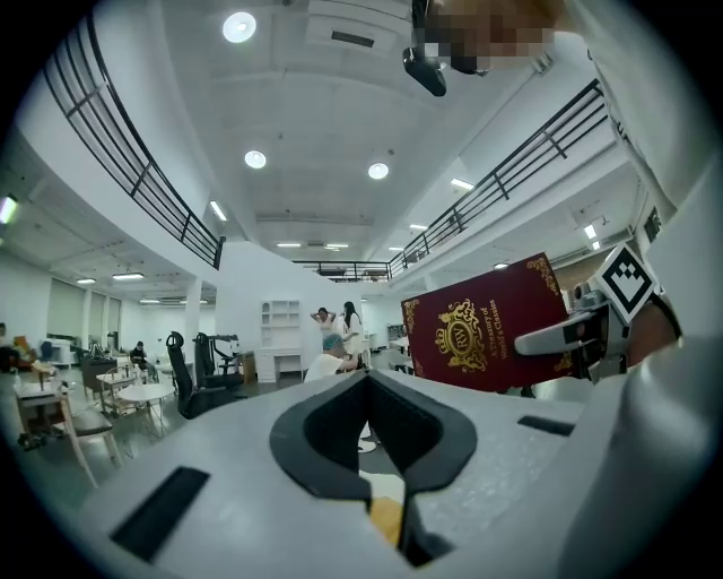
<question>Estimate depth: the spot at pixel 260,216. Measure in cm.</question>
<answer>659.1</answer>
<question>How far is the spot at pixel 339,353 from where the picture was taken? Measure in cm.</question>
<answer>166.9</answer>
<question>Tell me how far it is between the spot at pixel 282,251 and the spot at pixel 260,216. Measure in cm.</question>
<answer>274.4</answer>
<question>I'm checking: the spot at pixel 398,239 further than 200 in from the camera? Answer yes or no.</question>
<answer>yes</answer>
